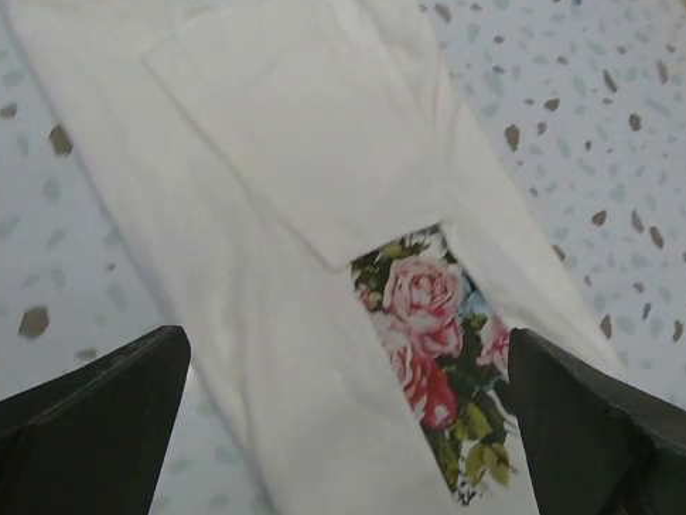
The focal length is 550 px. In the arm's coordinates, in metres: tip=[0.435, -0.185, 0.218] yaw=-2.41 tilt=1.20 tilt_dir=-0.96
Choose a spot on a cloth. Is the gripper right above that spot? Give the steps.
Cloth: pixel (259, 106)
Spot straight below the gripper: (258, 396)
Error right in the picture ≈ -0.013 m
Error up in the picture ≈ 0.198 m
Picture right, in the arm's axes = (cos(yaw), sin(yaw)) = (cos(-2.41), sin(-2.41)) = (-0.744, -0.668)
Picture up, in the arm's axes = (-sin(yaw), cos(yaw)) = (0.668, -0.744)
Move = error right * picture right + error up * picture up = -0.013 * (-0.744, -0.668) + 0.198 * (0.668, -0.744) = (0.142, -0.139) m
New position = tip + move = (0.435, -0.185) + (0.142, -0.139) = (0.577, -0.324) m
Length of the move = sqrt(0.142^2 + (-0.139)^2) = 0.199 m
Lined up (within 0.02 m)? 0.199 >= 0.02, so no
